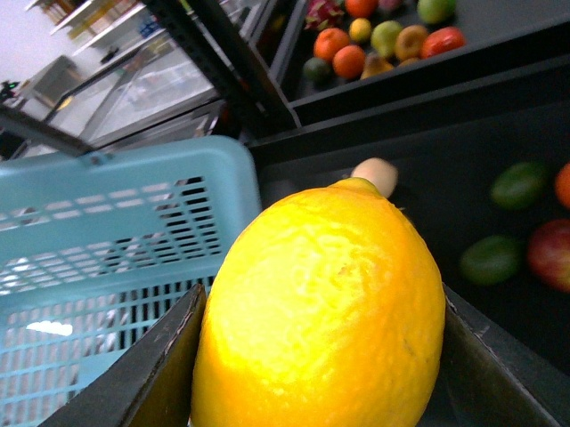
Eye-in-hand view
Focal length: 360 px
Distance (the lemon at [325, 310], the point at [368, 198]): 0.03 m
more distant of the point at [411, 234] / the point at [332, 132]: The point at [332, 132]
the lemon at [325, 310] depth estimate: 0.07 m
the point at [474, 393] depth value: 0.07 m
depth of the point at [266, 342]: 0.07 m
